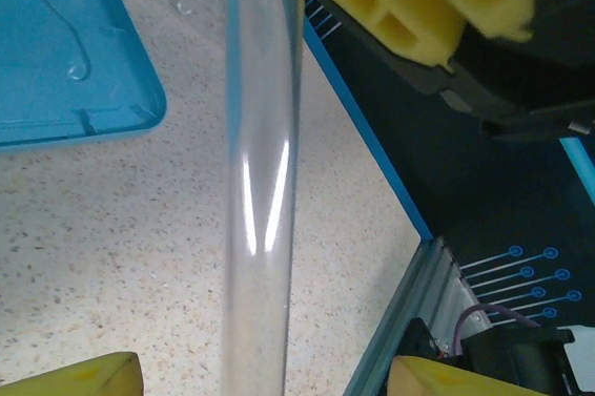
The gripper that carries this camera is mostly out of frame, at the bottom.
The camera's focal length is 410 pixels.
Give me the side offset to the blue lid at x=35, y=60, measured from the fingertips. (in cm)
left by 14.6 cm
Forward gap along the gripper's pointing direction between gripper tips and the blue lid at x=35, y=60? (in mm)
206 mm
